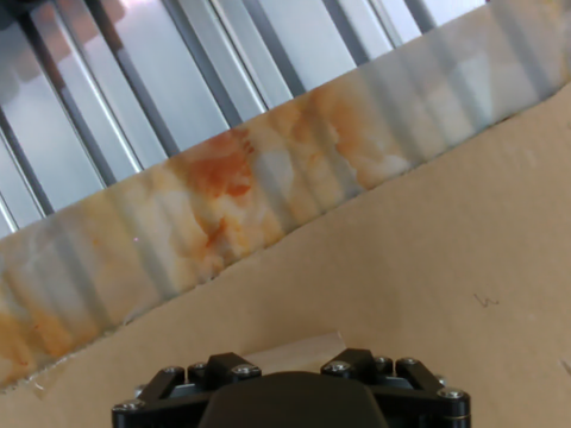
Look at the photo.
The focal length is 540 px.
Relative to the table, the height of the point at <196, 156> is 0 mm.
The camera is 301 mm above the table.
